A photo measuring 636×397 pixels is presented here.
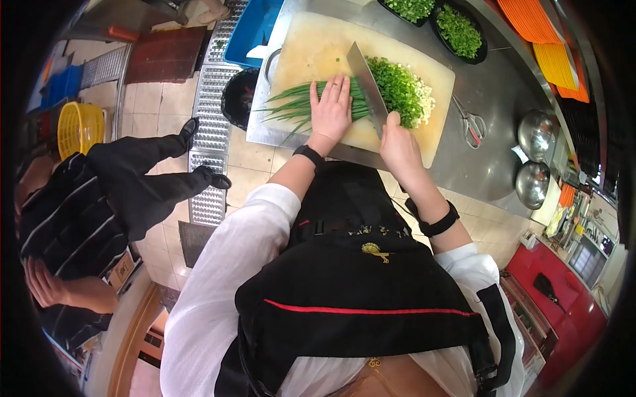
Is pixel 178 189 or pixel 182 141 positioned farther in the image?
pixel 182 141

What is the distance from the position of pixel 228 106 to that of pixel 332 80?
641mm

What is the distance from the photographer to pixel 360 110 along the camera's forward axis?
16.07 inches

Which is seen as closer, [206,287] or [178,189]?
[206,287]

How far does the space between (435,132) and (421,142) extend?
0.177 feet

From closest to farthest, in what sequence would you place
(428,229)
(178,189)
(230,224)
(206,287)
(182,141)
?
(206,287)
(230,224)
(428,229)
(178,189)
(182,141)

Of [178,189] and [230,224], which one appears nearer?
[230,224]

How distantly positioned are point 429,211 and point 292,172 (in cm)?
24.2

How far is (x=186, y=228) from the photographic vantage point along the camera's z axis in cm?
131.0

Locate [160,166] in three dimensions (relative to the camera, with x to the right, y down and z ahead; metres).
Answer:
(-1.173, -0.231, 1.097)

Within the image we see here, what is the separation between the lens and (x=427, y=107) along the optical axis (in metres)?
0.416

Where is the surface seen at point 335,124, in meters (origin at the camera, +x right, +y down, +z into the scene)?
(0.024, -0.148, 0.389)

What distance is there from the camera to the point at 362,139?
1.487 ft

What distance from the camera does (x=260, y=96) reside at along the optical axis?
0.394 meters

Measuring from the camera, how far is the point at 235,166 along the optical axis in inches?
47.83

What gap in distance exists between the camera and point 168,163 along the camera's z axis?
1.103 m

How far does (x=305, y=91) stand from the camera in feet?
1.268

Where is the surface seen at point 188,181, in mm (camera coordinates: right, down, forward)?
(-717, -88, 902)

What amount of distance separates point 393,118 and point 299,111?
19.9cm

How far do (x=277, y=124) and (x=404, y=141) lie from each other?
0.268m

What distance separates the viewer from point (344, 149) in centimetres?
47.0

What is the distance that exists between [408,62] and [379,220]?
0.384 metres

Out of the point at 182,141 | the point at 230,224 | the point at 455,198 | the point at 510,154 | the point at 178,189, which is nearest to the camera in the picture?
the point at 230,224
